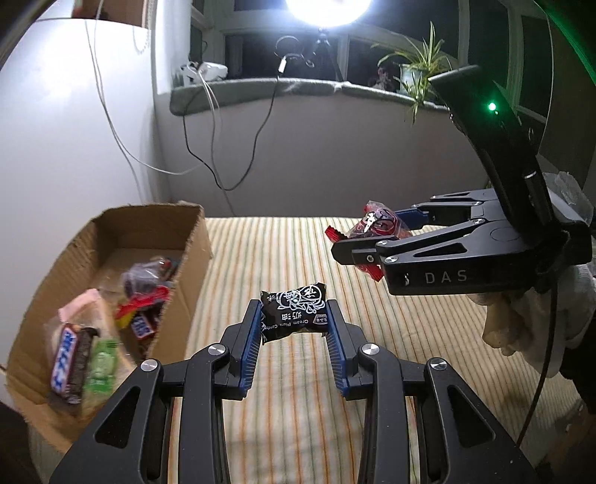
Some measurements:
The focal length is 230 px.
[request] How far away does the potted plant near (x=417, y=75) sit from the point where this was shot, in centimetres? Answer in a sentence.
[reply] The range from the camera to the potted plant near (x=417, y=75) is 44.3 centimetres.
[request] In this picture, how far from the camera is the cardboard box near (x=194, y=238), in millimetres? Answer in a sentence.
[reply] The distance between the lens and the cardboard box near (x=194, y=238) is 190 millimetres.
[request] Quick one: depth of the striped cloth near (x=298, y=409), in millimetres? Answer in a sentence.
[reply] The camera is separated from the striped cloth near (x=298, y=409) by 140 millimetres.
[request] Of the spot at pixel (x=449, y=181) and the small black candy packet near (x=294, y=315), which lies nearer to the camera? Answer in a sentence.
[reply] Of the spot at pixel (x=449, y=181) and the small black candy packet near (x=294, y=315), the lower depth value goes to the small black candy packet near (x=294, y=315).
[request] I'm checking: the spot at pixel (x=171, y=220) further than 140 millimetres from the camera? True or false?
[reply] True
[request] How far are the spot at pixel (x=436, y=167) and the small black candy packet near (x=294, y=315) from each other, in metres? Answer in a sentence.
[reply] The direct distance between the spot at pixel (x=436, y=167) and the small black candy packet near (x=294, y=315) works out to 0.773 metres.
